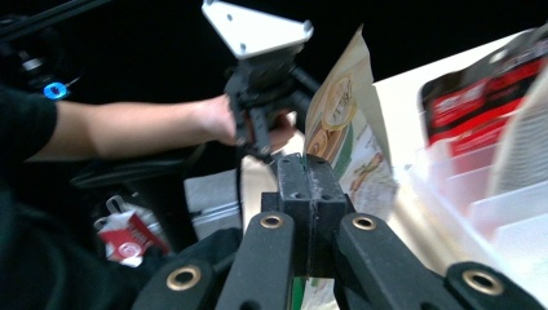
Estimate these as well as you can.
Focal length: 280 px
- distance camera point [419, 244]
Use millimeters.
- 252 millimetres
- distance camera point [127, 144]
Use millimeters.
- 427 millimetres
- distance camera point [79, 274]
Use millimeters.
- 299 millimetres
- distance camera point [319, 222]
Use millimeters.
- 80 millimetres
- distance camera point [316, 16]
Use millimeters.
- 1022 millimetres
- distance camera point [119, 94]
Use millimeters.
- 1168 millimetres
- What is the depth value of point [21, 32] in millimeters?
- 959 millimetres
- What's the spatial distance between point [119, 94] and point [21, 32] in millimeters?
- 348 millimetres
